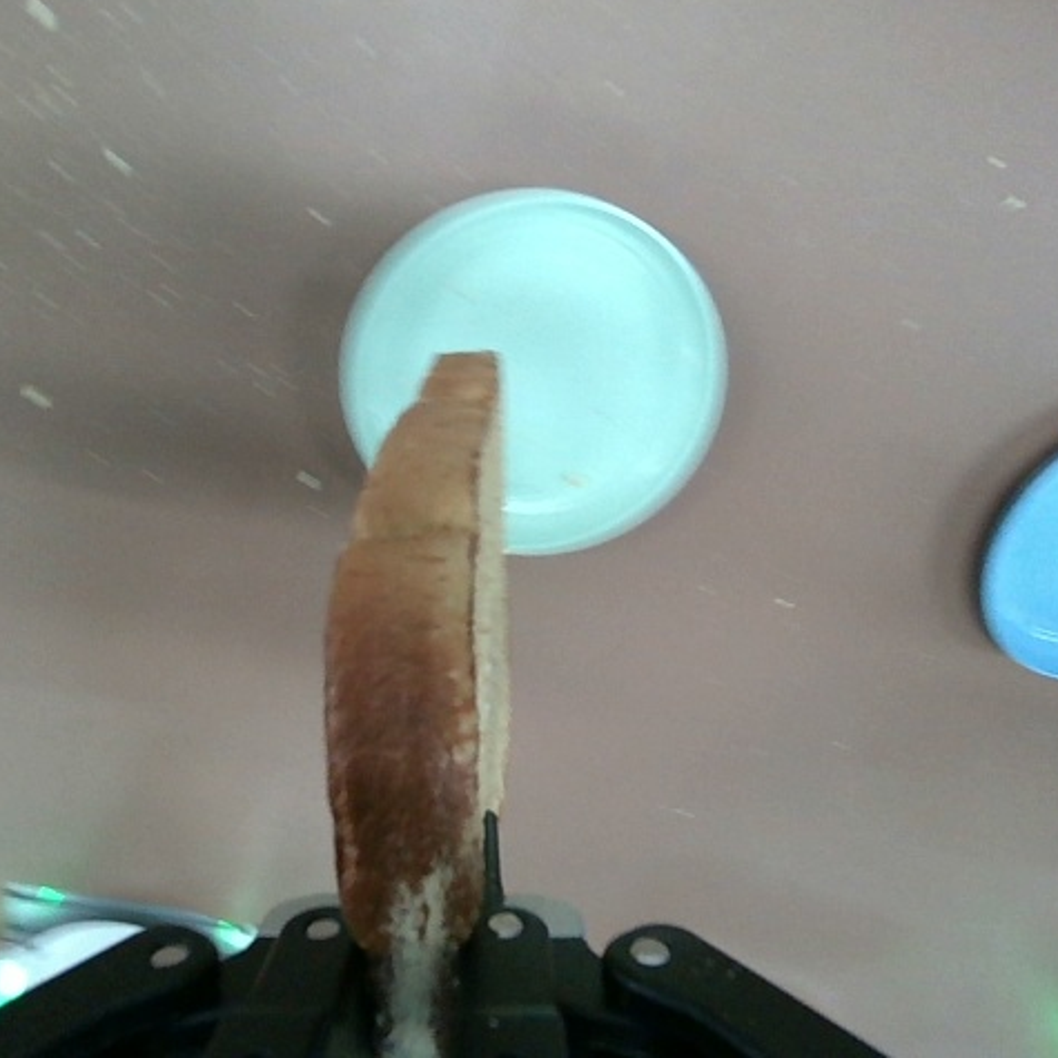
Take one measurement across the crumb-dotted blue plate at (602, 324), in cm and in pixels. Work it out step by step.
Actual size ≈ 20.8 cm
Edges: (379, 265), (698, 460)
Size in pixels = √((698 - 379)² + (460 - 265)²) = 374 px
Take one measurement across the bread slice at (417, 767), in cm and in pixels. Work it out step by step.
Actual size ≈ 9.0 cm
Edges: (417, 402), (417, 1007)
Size in pixels = 1007 - 402 = 605 px
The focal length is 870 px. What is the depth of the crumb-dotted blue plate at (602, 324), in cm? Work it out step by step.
Depth = focal length · actual size / size in pixels = 870 · 20.8 / 374 = 48.4 cm
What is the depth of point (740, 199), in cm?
44.5
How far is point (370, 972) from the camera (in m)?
0.107
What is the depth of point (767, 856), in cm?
68.6
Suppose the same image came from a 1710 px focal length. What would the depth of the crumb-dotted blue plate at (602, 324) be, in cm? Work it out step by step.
Depth = focal length · actual size / size in pixels = 1710 · 20.8 / 374 = 95.1 cm
